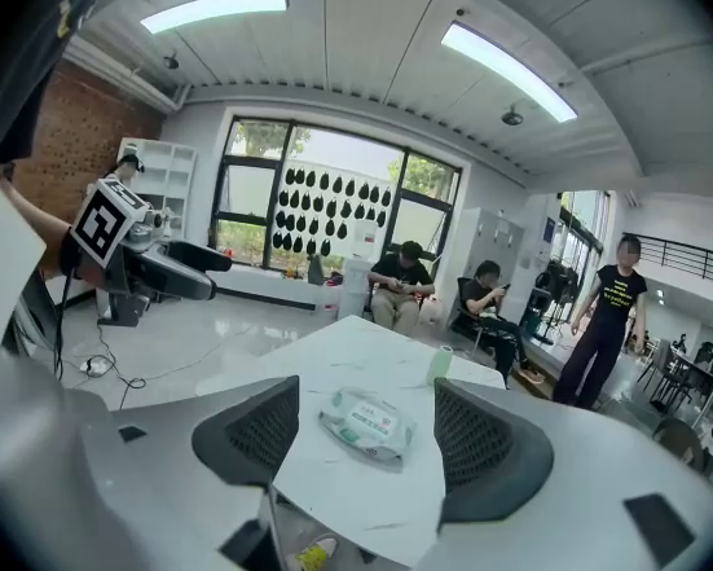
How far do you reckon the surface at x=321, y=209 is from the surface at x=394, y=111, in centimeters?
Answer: Between the surface at x=321, y=209 and the surface at x=394, y=111, the distance is 162.4 centimeters.
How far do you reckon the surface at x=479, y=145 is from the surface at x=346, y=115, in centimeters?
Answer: Between the surface at x=479, y=145 and the surface at x=346, y=115, the distance is 191.2 centimeters.
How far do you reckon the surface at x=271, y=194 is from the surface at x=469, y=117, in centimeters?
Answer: Between the surface at x=271, y=194 and the surface at x=469, y=117, the distance is 276.3 centimeters.
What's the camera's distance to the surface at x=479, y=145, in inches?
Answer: In camera coordinates, the surface at x=479, y=145 has a depth of 83.9 inches.
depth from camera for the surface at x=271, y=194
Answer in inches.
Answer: The z-distance from the camera to the surface at x=271, y=194 is 98.4 inches.
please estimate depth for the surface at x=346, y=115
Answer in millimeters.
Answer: Measured from the camera, the surface at x=346, y=115 is 2037 millimeters away.
